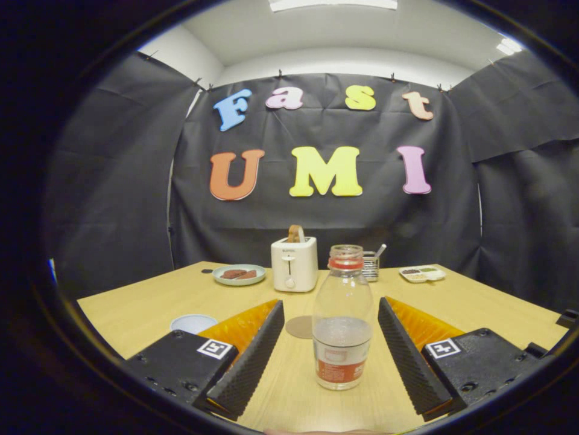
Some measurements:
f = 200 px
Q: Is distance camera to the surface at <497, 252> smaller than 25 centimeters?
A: No
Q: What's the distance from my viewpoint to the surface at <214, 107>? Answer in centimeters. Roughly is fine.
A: 113 centimeters or so.
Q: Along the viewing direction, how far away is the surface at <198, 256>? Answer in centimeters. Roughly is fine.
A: It's roughly 103 centimeters from the lens.
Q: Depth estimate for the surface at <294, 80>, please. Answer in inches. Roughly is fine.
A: Its depth is about 41 inches.
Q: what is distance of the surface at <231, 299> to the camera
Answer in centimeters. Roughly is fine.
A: Roughly 48 centimeters from the viewpoint.
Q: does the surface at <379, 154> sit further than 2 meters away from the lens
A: No
